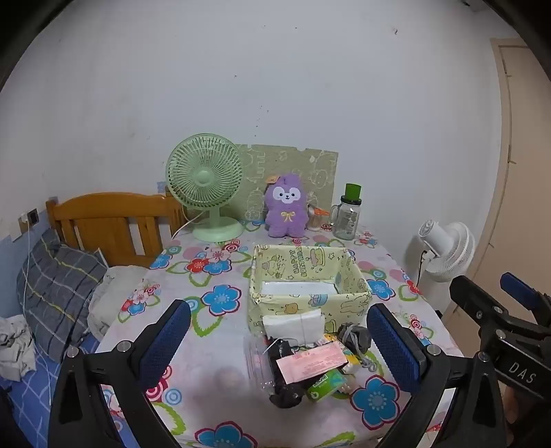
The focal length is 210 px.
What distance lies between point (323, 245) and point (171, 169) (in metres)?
0.506

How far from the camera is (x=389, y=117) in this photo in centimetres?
64.6

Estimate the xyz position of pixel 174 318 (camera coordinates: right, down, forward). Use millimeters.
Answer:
(-47, 36, 84)

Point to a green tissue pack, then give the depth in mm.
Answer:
(325, 383), 237 mm

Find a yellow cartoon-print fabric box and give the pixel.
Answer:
(310, 276)

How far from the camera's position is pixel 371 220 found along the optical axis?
841 mm

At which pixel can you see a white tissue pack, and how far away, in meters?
(298,324), 0.296 meters

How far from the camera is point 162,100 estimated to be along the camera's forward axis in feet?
1.883

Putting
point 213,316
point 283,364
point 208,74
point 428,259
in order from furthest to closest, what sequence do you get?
point 428,259, point 208,74, point 213,316, point 283,364

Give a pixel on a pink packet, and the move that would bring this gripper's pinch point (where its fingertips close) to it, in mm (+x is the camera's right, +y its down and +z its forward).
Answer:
[312,362], offset (47, 129, 120)

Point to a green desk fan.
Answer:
(205, 193)

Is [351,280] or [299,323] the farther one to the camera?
[351,280]

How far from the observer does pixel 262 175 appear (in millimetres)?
743

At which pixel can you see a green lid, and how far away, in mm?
[353,191], 645 mm

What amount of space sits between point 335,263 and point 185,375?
1.216ft

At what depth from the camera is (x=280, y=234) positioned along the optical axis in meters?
0.689

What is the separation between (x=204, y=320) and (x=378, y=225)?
78.8 centimetres

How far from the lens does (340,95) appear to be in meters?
0.612

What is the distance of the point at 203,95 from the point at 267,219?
20.14 inches

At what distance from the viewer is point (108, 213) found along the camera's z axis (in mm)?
719

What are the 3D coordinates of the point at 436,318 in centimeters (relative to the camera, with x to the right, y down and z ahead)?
(37.2, 18.1, 37.0)

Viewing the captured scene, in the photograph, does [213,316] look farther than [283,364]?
Yes

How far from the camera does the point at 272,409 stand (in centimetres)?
22.4
